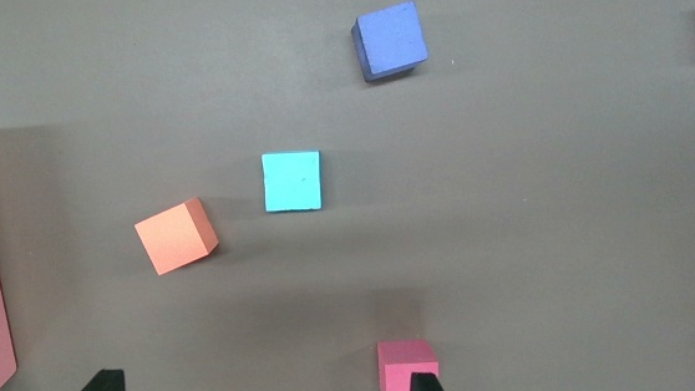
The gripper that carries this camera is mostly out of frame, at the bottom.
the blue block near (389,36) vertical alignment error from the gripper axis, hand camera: Up: 19.7 centimetres
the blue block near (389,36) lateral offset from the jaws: Right: 9.8 centimetres
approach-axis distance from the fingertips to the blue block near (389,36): 33.1 centimetres
